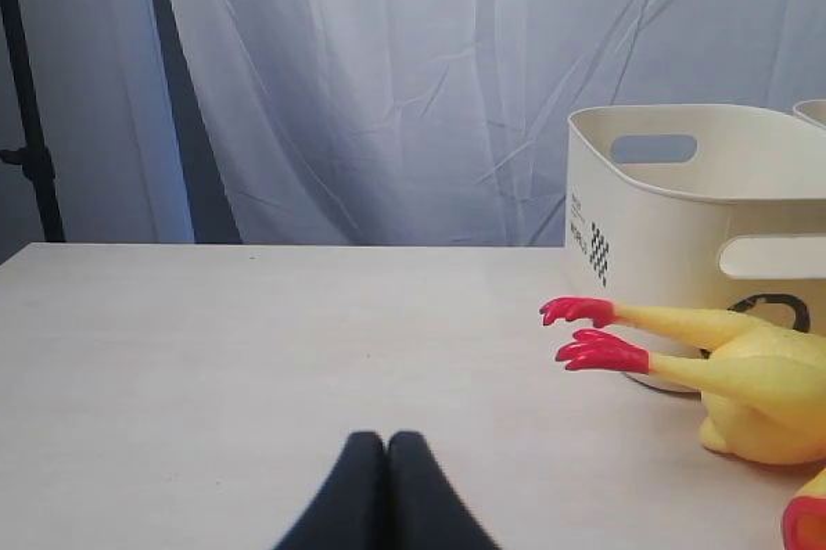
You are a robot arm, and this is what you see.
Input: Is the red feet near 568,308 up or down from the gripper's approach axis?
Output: down
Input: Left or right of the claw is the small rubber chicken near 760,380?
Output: right
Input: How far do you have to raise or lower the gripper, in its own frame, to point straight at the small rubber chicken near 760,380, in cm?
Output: 9.2 down
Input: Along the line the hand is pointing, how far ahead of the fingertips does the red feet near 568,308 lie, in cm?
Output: 26.4
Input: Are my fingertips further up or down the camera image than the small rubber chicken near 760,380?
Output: down
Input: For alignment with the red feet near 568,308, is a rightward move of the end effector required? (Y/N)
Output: Y
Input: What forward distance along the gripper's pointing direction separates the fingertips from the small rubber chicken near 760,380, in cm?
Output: 21.6
